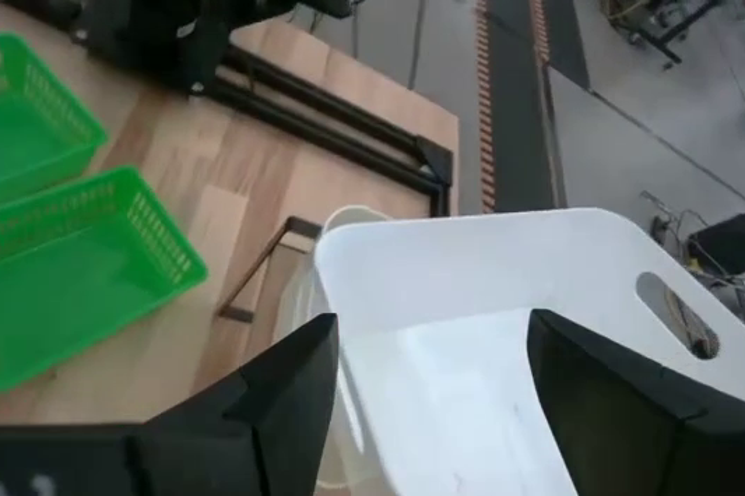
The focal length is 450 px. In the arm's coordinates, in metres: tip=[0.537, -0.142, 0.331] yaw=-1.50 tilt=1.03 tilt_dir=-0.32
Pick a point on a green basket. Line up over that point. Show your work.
Green basket: pixel (18, 133)
Going straight down, the gripper lands at: (168, 468)
Error right in the picture ≈ -0.183 m
Error up in the picture ≈ 0.247 m
Picture right, in the arm's axes = (cos(yaw), sin(yaw)) = (cos(-1.50), sin(-1.50)) = (0.071, -0.997)
Picture up, in the arm's axes = (-sin(yaw), cos(yaw)) = (0.997, 0.071)
Move = error right × picture right + error up × picture up = -0.183 × (0.071, -0.997) + 0.247 × (0.997, 0.071) = (0.233, 0.200) m
Goal = tip + move = (0.537, -0.142) + (0.233, 0.200) = (0.770, 0.058) m
Length of the move = √(0.233² + 0.200²) = 0.307 m
Already lined up (within 0.02 m)? 0.307 ≥ 0.02, so no
